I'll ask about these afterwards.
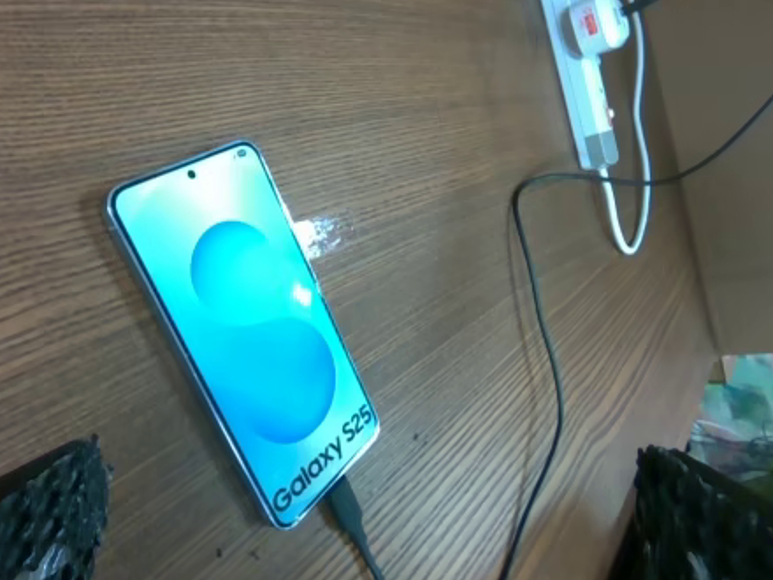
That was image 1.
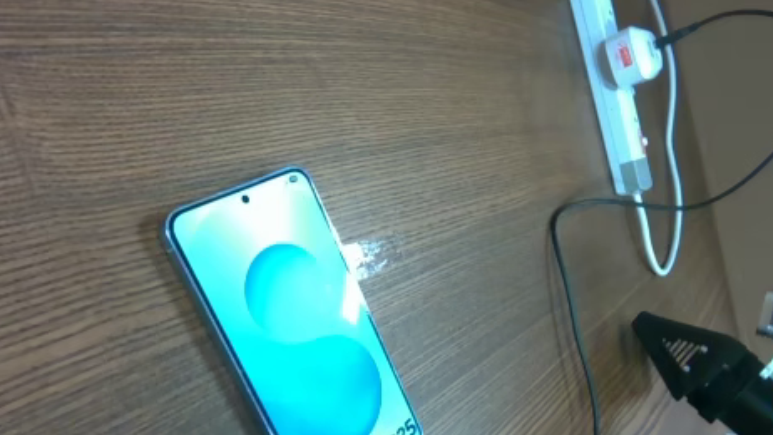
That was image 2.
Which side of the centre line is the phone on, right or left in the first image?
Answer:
left
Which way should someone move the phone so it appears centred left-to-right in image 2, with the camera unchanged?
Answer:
right
